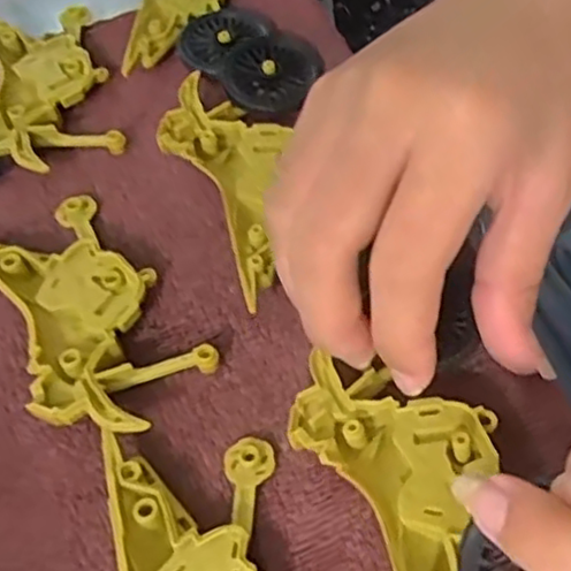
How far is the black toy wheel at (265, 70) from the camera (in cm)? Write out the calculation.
Endpoints: (294, 34), (244, 111)
Real span ~ 3.6 cm
Span in the image = sqrt((294 - 244)**2 + (111 - 34)**2) = 92 px
Focal length ~ 750 px
Distance = focal length * real span / span in the image = 750 * 3.6 / 92 = 29.3 cm
